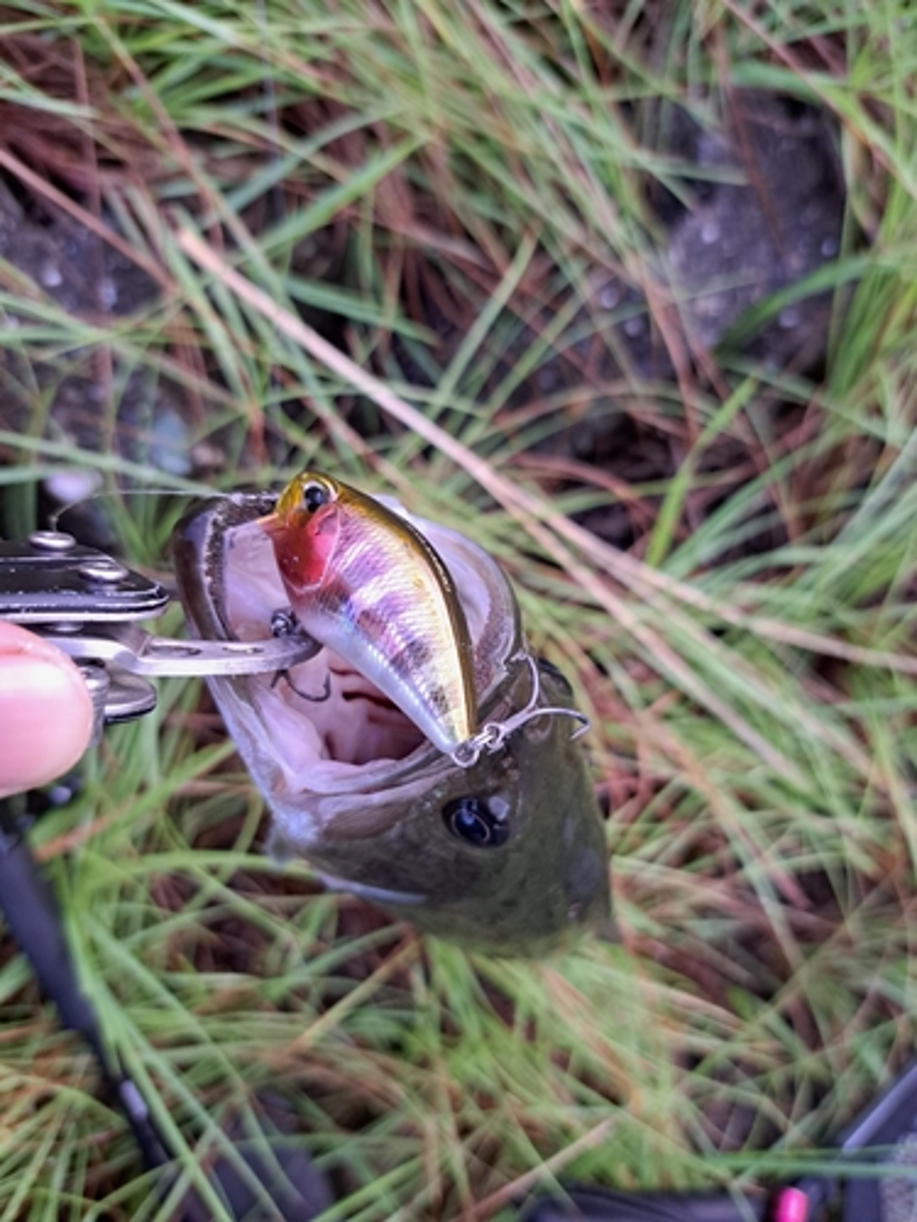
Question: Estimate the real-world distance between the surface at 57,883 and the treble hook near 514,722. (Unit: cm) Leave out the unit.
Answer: 11.8

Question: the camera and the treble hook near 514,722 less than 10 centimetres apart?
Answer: Nope.

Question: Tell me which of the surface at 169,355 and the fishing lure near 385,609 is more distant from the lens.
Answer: surface at 169,355

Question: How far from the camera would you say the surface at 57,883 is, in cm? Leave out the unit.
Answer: 29.5

